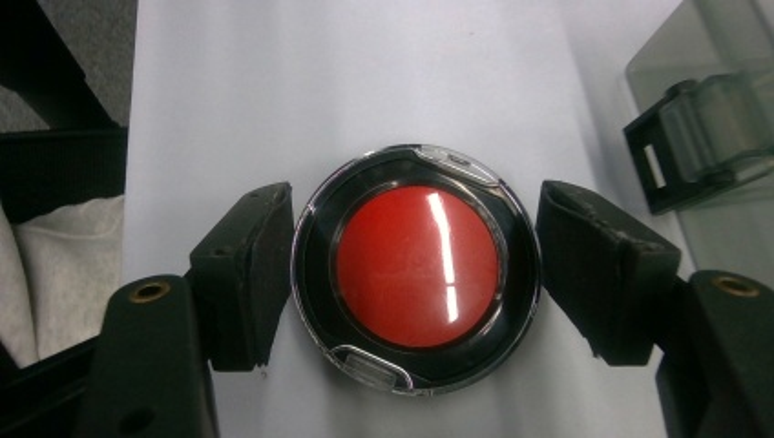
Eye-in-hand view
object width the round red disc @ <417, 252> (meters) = 0.036
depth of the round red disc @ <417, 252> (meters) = 0.089
